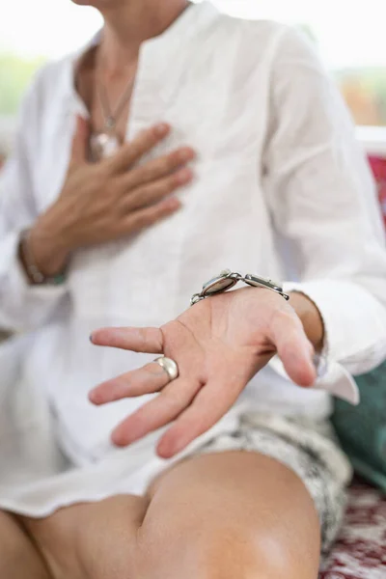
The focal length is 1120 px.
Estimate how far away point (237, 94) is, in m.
1.07
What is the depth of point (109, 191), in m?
1.10
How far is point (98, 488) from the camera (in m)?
1.04
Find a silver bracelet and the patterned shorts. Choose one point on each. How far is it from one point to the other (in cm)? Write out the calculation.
Silver bracelet: pixel (233, 281), depth ≈ 82.5 cm
Patterned shorts: pixel (301, 458), depth ≈ 103.8 cm
Difference in the image plane ≈ 17.7 cm
Depth difference = 103.8 - 82.5 = 21.3 cm
Straight-line distance = √(difference in the image plane² + depth difference²) = √(17.7² + 21.3²) = 27.7 cm
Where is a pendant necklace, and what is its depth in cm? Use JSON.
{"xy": [110, 120], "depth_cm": 115.2}
